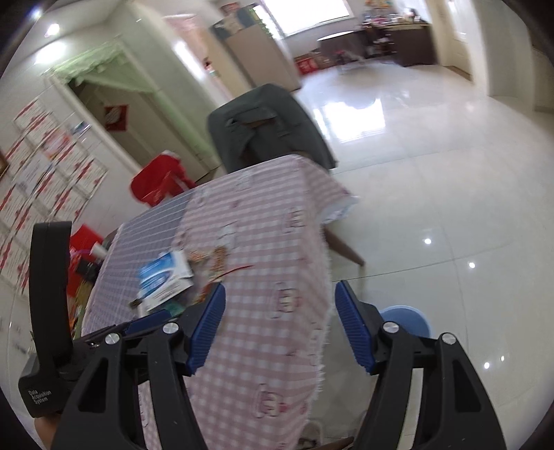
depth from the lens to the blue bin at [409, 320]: 0.609 m
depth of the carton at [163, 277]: 0.375 m
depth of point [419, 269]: 0.839 m
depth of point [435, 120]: 1.267 m
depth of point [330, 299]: 0.407 m
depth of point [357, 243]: 1.087 m
